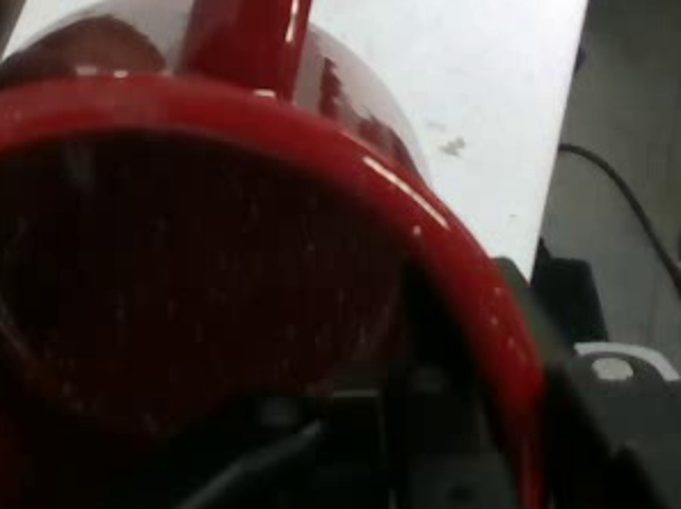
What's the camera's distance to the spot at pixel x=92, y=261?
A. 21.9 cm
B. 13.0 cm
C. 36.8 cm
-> A
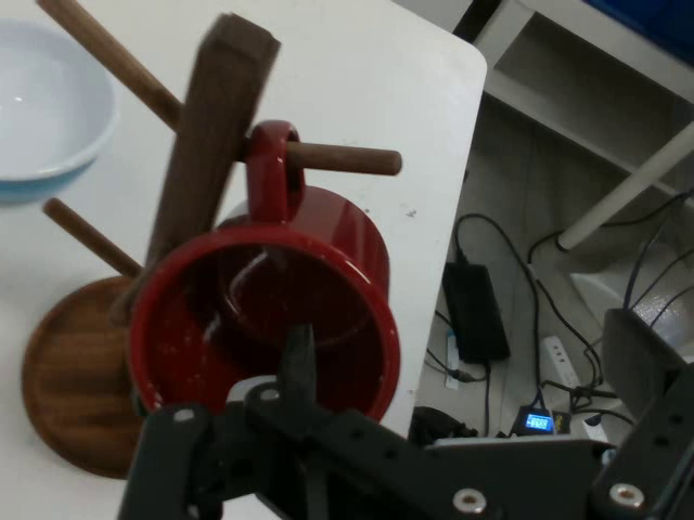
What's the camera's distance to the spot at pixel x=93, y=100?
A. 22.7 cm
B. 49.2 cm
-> B
